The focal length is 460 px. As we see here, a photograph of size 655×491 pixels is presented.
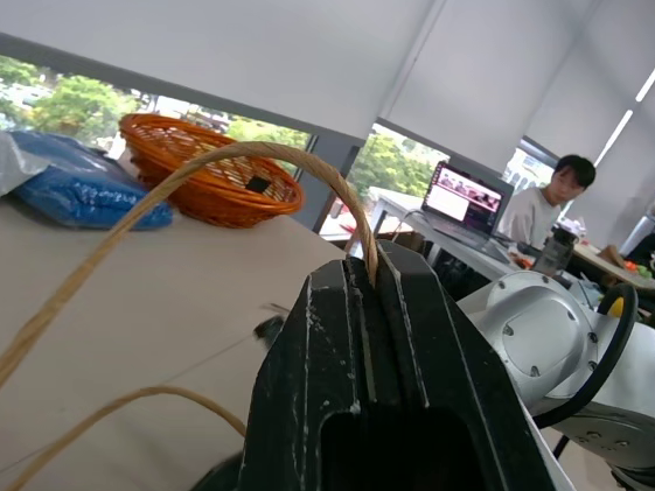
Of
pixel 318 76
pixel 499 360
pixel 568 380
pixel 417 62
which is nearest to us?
pixel 499 360

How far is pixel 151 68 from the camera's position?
76.4 cm

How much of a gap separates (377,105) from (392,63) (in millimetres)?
122

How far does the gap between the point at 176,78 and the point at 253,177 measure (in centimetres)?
25.7

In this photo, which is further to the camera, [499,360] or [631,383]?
[631,383]

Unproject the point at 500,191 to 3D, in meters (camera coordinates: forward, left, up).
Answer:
(1.515, -0.563, 0.175)

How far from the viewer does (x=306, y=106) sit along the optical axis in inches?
44.01

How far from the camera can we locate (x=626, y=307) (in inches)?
8.80

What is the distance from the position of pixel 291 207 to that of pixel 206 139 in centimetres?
21.5

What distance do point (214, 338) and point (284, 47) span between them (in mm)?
753

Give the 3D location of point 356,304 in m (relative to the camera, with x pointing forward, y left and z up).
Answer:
(0.076, -0.005, -0.010)

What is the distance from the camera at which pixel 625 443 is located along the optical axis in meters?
0.235

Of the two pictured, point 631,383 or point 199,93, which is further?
point 199,93

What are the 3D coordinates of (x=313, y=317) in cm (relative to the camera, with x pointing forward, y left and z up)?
(6.8, 0.2, -1.1)

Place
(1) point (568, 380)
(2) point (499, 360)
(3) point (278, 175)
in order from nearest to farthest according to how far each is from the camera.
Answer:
(2) point (499, 360)
(1) point (568, 380)
(3) point (278, 175)

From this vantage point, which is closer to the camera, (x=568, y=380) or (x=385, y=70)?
(x=568, y=380)

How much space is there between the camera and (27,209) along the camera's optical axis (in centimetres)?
44.7

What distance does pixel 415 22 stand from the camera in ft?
4.101

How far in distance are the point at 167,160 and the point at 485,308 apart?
426 mm

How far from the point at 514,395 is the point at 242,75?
3.124 ft

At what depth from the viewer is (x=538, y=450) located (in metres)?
0.055

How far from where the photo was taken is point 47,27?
2.036 ft

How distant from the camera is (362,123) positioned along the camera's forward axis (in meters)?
1.339
